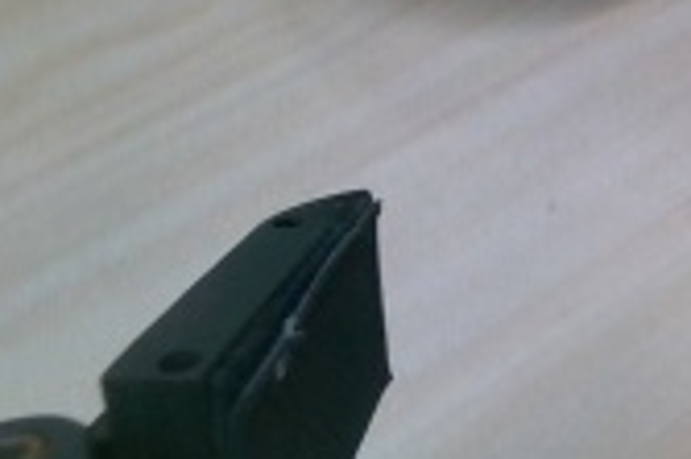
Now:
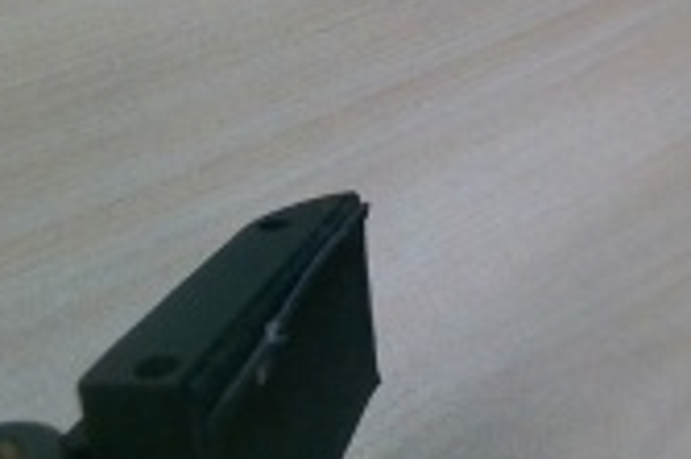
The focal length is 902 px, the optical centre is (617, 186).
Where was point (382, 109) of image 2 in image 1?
[525, 321]
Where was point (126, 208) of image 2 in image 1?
hidden
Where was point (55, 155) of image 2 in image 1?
hidden
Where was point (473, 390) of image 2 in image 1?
out of view
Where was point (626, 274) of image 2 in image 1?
out of view
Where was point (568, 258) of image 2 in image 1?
out of view
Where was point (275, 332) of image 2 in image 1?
on the gripper
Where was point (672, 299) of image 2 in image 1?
out of view
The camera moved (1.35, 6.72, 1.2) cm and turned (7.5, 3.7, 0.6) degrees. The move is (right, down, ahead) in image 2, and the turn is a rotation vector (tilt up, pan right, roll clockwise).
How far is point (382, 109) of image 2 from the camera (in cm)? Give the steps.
In image 1: (525, 321)
Lens distortion: small
With the camera's turn undone = (525, 321) rotated by (-7.5, -3.7, -0.6) degrees = (464, 448)
Shift in y = 448 − 109 = 339 px
Pixels from centre = 448 − 186 = 262 px
Depth = (focal length × move down − pixels from centre × move ahead) ÷ shift = (902 × 6.72 − 262 × 1.2) ÷ 339 = (6061.44 − 314.4) ÷ 339 = 5747.04 ÷ 339 = 17.0 cm
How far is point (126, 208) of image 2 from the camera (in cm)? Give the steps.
In image 1: hidden, so can't triangulate
Estimated depth ≈ 14.6 cm
